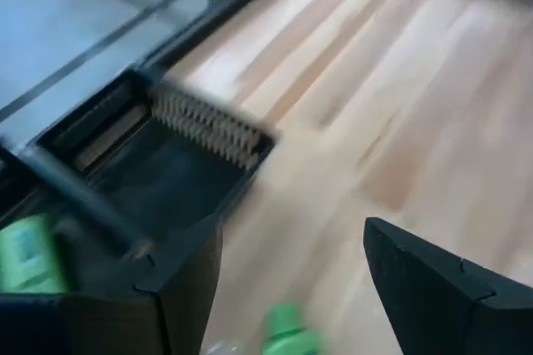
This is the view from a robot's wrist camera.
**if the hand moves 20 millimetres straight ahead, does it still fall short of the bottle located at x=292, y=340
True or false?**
True

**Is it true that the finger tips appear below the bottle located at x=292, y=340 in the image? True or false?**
False

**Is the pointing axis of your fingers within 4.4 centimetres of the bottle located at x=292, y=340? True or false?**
False

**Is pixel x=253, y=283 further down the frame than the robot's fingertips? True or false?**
True

